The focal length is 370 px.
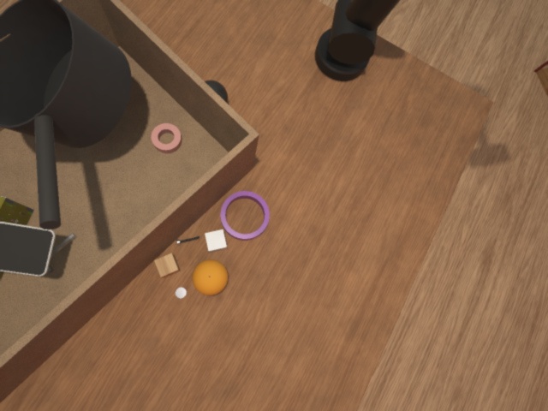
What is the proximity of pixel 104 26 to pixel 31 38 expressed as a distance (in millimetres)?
147

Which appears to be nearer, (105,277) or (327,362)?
(105,277)

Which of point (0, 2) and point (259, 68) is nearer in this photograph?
point (259, 68)

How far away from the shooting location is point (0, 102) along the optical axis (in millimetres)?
583

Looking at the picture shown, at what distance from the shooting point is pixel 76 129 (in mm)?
558

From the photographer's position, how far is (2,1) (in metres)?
1.520

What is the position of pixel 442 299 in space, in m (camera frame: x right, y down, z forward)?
(0.665, 0.371, 1.450)

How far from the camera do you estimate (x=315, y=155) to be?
77.9 cm

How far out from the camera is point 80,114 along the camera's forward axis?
1.765ft

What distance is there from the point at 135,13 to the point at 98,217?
0.461 metres

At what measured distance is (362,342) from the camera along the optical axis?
70.1cm

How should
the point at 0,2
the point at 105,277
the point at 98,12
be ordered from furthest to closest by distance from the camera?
1. the point at 0,2
2. the point at 98,12
3. the point at 105,277

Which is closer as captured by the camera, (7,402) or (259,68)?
(7,402)

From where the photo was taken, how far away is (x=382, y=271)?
737 mm

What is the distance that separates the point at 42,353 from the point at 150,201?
0.301 meters

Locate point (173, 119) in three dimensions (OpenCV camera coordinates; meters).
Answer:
(-0.207, -0.177, 0.756)

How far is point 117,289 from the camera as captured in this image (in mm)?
643

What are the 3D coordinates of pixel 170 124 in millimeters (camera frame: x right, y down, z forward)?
(-206, -162, 733)

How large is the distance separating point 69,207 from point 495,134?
5.642 feet

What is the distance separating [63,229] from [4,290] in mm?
140

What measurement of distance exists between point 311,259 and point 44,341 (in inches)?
18.13

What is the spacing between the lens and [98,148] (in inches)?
28.47

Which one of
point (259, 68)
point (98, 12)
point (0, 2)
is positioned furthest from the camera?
point (0, 2)
